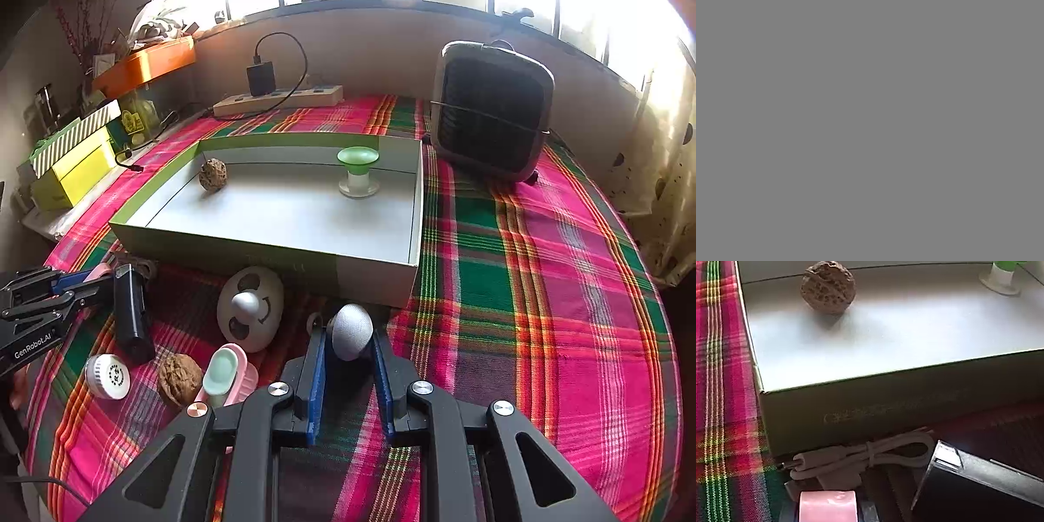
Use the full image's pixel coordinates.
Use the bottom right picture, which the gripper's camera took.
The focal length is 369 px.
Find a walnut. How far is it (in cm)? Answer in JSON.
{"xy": [828, 288], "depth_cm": 19.4}
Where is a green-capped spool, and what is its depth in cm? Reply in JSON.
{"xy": [1004, 265], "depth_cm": 22.6}
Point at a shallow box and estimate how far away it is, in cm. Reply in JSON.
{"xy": [946, 366], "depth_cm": 13.2}
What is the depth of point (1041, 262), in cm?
24.8
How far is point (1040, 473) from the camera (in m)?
0.14
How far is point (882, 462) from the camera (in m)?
0.14
